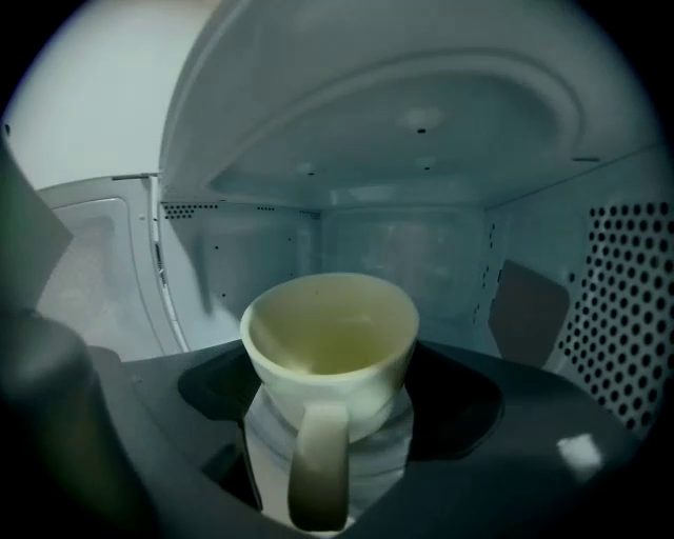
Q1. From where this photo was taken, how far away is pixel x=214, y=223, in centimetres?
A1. 15.8cm.

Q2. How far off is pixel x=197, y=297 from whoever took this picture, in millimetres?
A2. 150mm.

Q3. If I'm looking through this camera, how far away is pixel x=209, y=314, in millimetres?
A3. 163mm.

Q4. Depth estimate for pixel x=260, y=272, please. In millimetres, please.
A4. 222mm.

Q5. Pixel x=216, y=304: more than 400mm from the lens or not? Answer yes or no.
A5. No.

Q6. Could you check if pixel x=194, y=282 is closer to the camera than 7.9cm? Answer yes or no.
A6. No.

